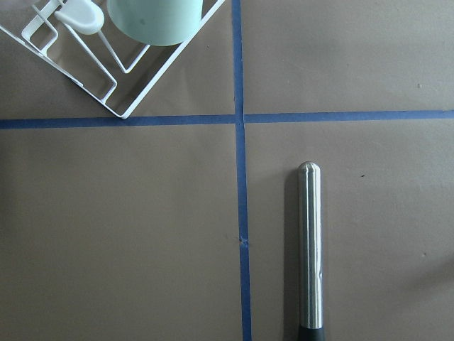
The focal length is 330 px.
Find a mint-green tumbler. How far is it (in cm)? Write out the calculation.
Pixel: (159, 23)
Opposite edges: (114, 23), (200, 23)
Size in the image = 200 - 114 = 86 px
Actual size ≈ 6.6 cm
Depth = focal length × actual size / size in the image = 330 × 6.6 / 86 = 25.3 cm
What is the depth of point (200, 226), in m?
0.354
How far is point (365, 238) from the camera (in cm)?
36.7
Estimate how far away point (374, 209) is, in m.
0.368
